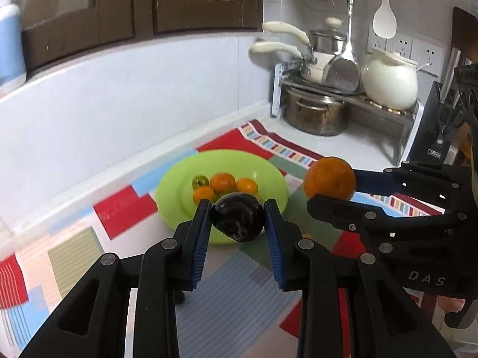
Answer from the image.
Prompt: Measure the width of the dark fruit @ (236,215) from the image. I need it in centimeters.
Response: The real-world width of the dark fruit @ (236,215) is close to 2.9 cm.

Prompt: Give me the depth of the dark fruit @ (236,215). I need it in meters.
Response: Measured from the camera, the dark fruit @ (236,215) is 0.105 m away.

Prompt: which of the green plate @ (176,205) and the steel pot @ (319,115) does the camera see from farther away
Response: Measured from the camera, the farther of the green plate @ (176,205) and the steel pot @ (319,115) is the steel pot.

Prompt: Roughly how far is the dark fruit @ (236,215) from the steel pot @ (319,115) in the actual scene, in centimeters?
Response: Between the dark fruit @ (236,215) and the steel pot @ (319,115), the distance is 46.1 cm.

